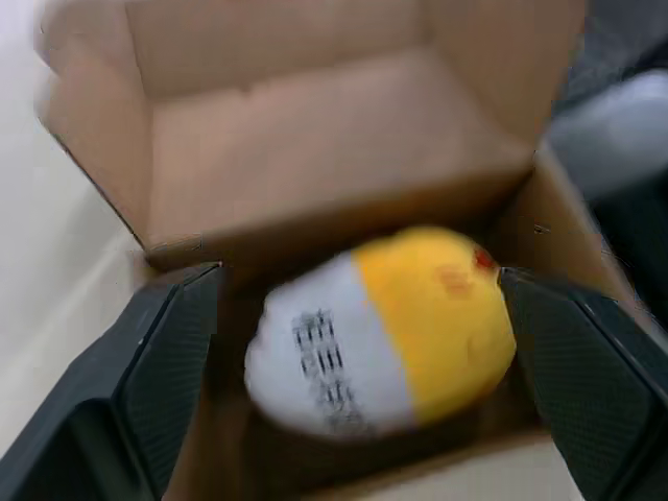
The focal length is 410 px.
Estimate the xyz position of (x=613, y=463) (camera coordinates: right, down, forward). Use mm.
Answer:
(43, 33, 62)

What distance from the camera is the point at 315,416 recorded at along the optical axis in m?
0.135

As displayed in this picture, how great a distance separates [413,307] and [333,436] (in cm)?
5.2

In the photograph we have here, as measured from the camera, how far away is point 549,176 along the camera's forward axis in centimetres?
15.8

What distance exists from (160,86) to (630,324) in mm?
238

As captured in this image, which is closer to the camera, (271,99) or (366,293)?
(366,293)

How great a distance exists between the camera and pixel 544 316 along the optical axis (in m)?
0.080

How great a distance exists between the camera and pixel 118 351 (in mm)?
61

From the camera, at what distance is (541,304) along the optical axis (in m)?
0.081

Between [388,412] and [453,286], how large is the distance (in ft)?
0.153

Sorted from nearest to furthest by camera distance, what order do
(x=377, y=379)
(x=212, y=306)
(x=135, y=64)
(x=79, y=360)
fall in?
(x=79, y=360) → (x=212, y=306) → (x=377, y=379) → (x=135, y=64)

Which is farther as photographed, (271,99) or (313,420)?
(271,99)

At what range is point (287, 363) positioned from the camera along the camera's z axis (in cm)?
13.8

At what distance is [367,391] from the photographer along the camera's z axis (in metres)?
0.132

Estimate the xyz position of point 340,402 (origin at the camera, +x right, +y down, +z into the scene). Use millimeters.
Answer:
(2, 49, 133)

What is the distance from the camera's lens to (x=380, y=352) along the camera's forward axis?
0.435 feet

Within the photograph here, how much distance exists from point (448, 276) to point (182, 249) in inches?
3.83

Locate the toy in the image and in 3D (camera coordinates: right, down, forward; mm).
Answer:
(419, 324), at (28, 24, 134)
